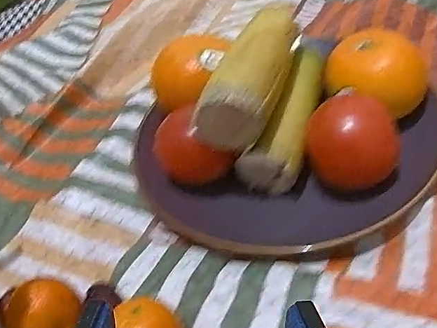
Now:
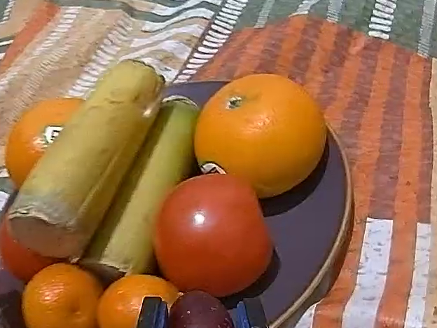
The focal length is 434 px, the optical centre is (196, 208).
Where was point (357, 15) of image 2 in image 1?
[431, 0]
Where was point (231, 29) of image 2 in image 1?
[324, 1]
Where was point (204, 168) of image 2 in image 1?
[343, 92]
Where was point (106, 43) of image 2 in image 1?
[208, 5]
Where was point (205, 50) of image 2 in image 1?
[304, 16]
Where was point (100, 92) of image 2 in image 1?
[254, 26]
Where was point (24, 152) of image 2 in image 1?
[177, 73]
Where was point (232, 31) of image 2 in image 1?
[325, 3]
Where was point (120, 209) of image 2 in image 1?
[277, 118]
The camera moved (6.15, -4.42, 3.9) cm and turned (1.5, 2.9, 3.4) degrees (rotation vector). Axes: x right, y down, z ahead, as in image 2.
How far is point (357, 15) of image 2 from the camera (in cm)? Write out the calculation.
Same point in image 1: (431, 0)
Lens distortion: too large to triangulate
Depth by eye ≈ 29.2 cm
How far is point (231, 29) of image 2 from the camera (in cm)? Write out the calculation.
Same point in image 1: (324, 1)
Lens distortion: too large to triangulate
Depth by eye ≈ 33.6 cm
